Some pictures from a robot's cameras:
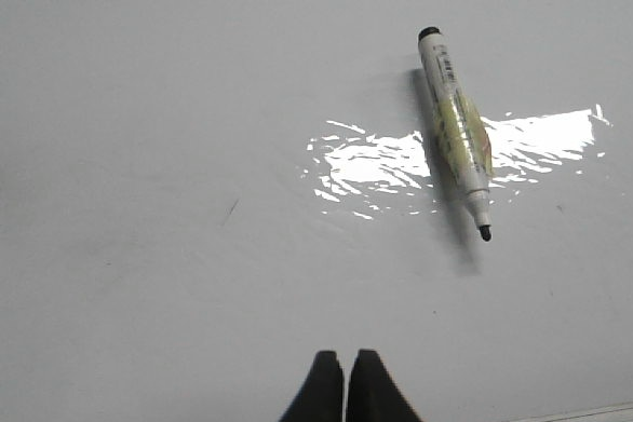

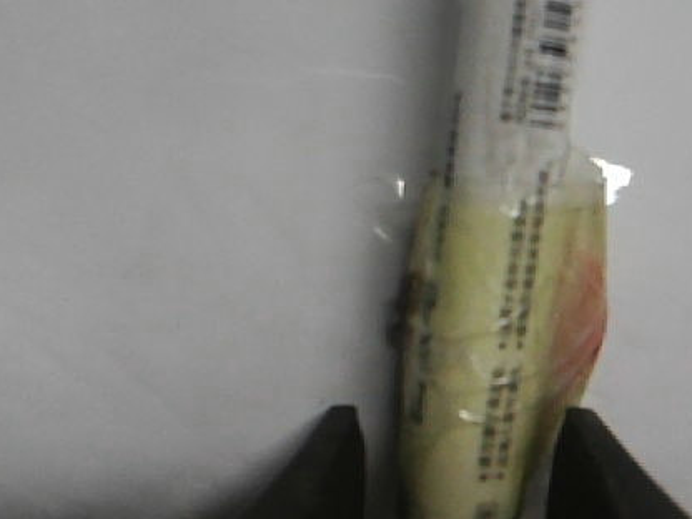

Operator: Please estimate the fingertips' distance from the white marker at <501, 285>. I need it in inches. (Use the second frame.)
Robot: roughly 1.2 inches
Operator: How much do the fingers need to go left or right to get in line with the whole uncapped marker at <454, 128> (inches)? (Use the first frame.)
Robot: right 2.4 inches
